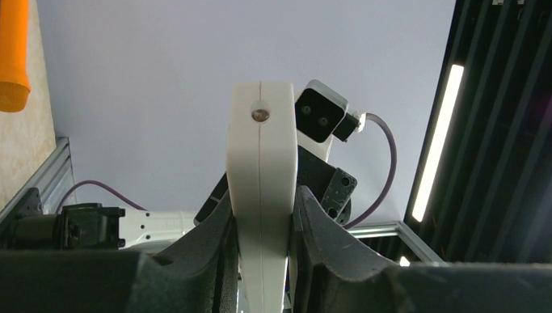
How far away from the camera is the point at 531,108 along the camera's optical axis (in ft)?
6.694

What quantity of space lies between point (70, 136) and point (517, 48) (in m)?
2.322

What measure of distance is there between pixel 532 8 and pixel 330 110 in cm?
230.0

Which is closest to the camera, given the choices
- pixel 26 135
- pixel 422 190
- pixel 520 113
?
pixel 26 135

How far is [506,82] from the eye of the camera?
210.6 centimetres

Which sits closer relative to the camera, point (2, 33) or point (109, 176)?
point (2, 33)

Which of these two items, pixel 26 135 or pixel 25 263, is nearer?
pixel 25 263

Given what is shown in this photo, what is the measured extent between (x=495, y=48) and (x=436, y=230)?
139.1cm

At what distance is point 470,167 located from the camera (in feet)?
8.359

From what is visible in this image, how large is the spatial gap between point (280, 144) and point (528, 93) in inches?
94.97

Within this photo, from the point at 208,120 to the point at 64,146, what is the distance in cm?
31.8

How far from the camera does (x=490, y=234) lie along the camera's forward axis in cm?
238.1

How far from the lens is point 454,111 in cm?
250.9

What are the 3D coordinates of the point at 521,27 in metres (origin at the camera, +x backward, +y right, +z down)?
(-1.985, 1.409, -0.738)

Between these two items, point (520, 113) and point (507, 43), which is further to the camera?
point (507, 43)

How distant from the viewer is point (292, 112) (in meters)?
0.104

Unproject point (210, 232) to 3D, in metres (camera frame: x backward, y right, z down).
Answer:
(-0.094, -0.018, 0.020)

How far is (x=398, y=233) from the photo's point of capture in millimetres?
1116

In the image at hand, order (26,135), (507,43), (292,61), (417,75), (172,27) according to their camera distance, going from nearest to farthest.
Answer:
(26,135), (172,27), (292,61), (417,75), (507,43)

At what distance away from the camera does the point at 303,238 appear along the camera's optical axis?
97mm

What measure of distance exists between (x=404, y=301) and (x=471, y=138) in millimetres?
2742

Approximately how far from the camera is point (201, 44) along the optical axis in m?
0.765

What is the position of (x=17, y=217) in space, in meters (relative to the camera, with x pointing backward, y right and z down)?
(-0.514, -0.388, 0.091)
